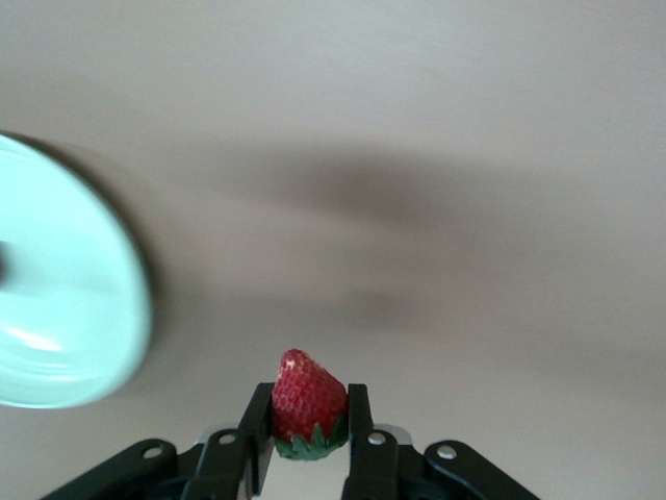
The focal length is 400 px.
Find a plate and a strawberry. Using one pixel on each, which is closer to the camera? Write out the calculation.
Plate: at (62, 313), depth ≈ 28.4 cm
Strawberry: at (309, 399), depth ≈ 13.8 cm
Compare the depths: 13.8 < 28.4
Closer to the camera: strawberry
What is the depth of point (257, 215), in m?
0.253
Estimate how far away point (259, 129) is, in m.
0.234
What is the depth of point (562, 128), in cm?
22.1
